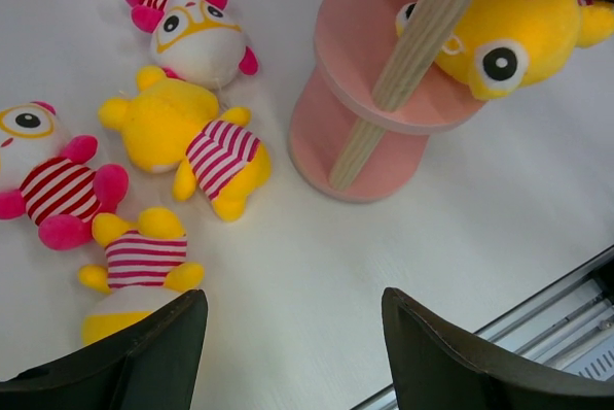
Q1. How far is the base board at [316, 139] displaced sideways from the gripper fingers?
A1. right by 0.029 metres

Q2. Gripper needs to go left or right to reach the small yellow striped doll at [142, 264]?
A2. left

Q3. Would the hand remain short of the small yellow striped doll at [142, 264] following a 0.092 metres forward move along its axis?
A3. yep

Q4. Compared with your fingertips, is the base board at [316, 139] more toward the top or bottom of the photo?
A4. top

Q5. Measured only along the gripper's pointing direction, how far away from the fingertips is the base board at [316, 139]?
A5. approximately 0.354 metres

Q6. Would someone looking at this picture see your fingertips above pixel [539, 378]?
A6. yep

